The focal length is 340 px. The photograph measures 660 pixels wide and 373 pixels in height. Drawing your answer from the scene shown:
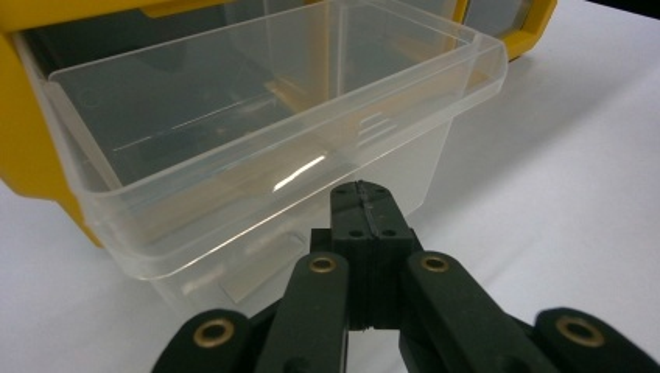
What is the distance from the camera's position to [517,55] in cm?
30.9

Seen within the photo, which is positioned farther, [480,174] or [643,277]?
[480,174]

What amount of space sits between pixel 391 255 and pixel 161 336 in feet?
0.38

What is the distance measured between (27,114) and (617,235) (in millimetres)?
270

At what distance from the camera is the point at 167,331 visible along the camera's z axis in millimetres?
142

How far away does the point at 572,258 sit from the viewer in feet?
0.57

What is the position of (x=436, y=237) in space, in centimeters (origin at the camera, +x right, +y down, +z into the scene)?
(5.7, 2.7, 18.1)

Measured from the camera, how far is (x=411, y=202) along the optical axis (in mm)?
185

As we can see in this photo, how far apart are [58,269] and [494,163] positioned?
253 millimetres

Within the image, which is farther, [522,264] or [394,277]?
[522,264]

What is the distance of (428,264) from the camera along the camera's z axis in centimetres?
6.9

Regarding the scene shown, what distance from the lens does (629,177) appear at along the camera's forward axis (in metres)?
0.22

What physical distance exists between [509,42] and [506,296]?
239mm

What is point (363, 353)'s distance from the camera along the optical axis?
13.9 cm

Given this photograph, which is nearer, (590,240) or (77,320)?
(77,320)

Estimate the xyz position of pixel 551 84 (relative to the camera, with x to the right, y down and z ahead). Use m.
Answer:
(0.197, -0.091, 0.297)

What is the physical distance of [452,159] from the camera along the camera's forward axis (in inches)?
8.86
